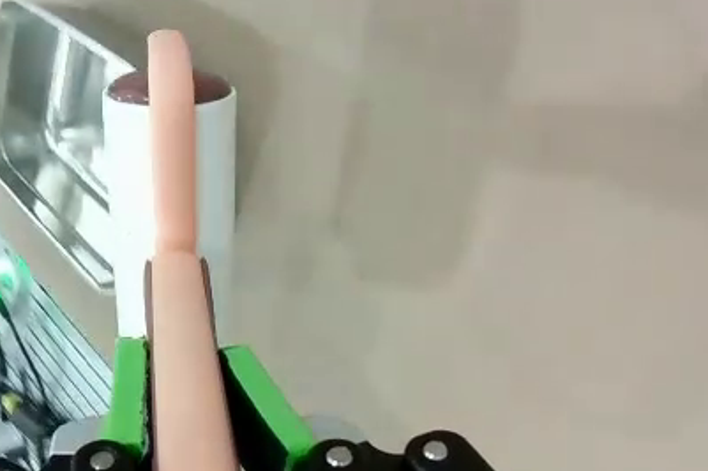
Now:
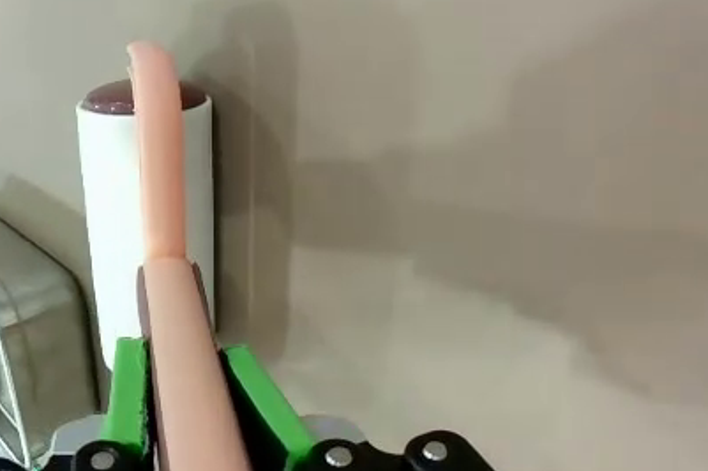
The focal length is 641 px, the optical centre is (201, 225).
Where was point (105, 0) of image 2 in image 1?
out of view
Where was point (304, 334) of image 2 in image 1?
[525, 182]
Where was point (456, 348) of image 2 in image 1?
[678, 213]
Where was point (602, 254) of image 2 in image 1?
out of view
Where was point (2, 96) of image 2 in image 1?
out of view
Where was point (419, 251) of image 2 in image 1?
[670, 126]
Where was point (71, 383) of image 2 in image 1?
hidden
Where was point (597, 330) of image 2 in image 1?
out of view
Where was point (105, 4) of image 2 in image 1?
out of view
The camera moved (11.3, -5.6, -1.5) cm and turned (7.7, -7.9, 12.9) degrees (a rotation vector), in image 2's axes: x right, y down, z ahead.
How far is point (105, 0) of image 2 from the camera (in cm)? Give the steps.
Match in image 1: out of view, so can't triangulate
Depth ~ 25.9 cm
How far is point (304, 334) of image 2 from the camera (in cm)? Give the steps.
Match in image 1: (525, 182)
Lens distortion: too large to triangulate
Depth ~ 22.0 cm
